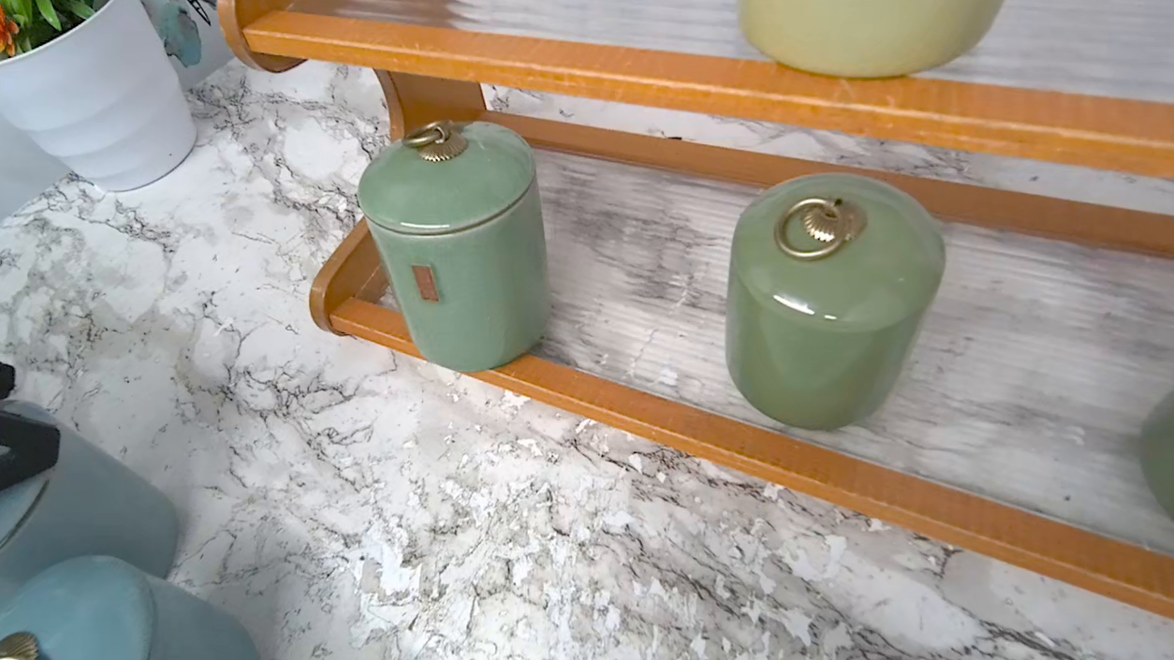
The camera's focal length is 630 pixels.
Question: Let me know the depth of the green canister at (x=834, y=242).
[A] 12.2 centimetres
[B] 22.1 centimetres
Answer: [B]

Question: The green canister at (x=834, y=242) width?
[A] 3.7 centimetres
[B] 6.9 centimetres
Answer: [B]

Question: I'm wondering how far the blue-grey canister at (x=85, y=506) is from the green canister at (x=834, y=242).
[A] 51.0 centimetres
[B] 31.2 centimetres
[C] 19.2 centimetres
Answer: [B]

